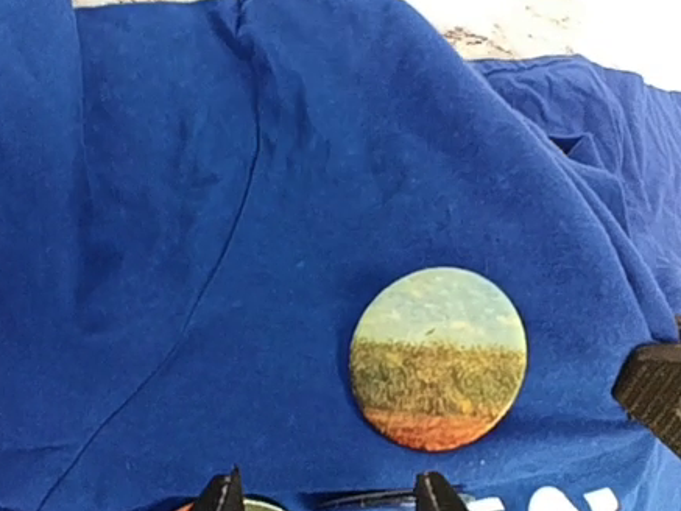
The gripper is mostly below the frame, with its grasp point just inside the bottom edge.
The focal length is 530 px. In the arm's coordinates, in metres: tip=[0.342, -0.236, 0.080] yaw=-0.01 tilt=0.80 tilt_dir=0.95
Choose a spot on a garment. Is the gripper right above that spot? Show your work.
Garment: at (111, 229)
Spot straight below the gripper: (243, 451)
Gap right in the picture ≈ -0.034 m
Gap up in the picture ≈ 0.062 m
Picture right, in the arm's axes = (cos(yaw), sin(yaw)) = (cos(-0.01), sin(-0.01)) = (1.000, -0.010)
Picture up, in the arm's axes = (-sin(yaw), cos(yaw)) = (0.010, 1.000)
Move = gap right × picture right + gap up × picture up = -0.034 × (1.000, -0.010) + 0.062 × (0.010, 1.000) = (-0.033, 0.062) m
Target = tip + move = (0.342, -0.236) + (-0.033, 0.062) = (0.309, -0.174) m
Distance to move = √((-0.033)² + 0.062²) = 0.070 m
Lined up (within 0.02 m)? 0.070 ≥ 0.02, so no
